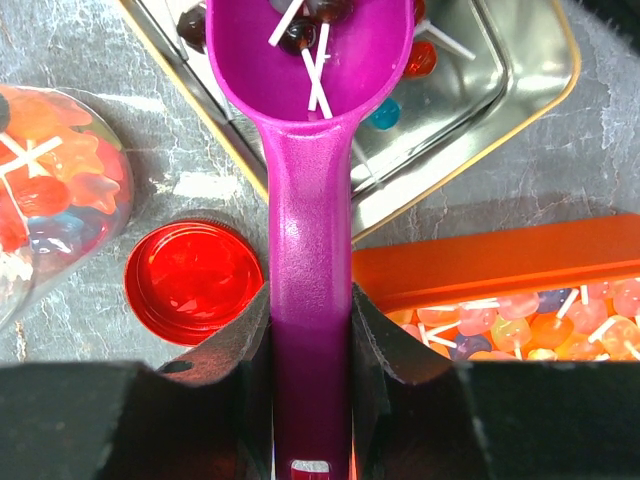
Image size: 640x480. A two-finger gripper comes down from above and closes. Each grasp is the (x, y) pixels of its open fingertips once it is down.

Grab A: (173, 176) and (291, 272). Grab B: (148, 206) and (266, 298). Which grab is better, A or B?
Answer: B

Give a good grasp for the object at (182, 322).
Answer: [[112, 238], [263, 310]]

